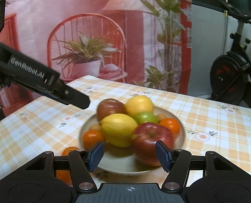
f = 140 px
What distance is the plate @ (x=128, y=166) from the camera at?

21 cm.

Quick one: depth of the red apple @ (x=153, y=137)?

18 cm.

Roughly how far is the plate @ (x=128, y=166) from the red apple @ (x=153, y=137) in the actual scene?

7 cm.

From the camera's point of view, which is nearer: point (x=188, y=16) or point (x=101, y=146)?

Point (x=101, y=146).

How far do you reckon point (x=23, y=78) is from point (x=21, y=164)?

22 cm.

